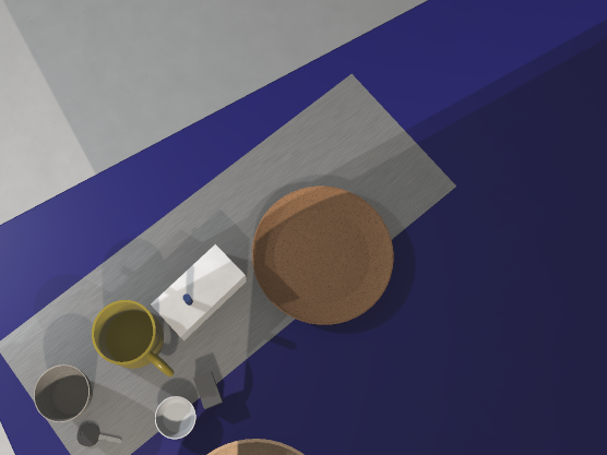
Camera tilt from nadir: 14°
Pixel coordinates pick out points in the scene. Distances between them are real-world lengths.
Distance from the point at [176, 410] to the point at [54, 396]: 15.5 centimeters
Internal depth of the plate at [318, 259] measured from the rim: 1.4 centimeters
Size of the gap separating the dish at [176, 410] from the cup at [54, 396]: 8.0 centimeters
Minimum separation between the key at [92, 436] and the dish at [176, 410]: 5.0 centimeters
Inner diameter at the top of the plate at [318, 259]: 18.2 centimeters
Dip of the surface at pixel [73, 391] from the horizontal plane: 0°
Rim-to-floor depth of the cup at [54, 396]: 5.3 centimeters
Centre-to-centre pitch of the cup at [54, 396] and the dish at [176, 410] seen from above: 13.5 centimeters
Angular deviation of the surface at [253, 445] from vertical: 32°
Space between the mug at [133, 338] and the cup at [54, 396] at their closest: 3.0 centimeters
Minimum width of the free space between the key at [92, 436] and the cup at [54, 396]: 1.4 centimeters
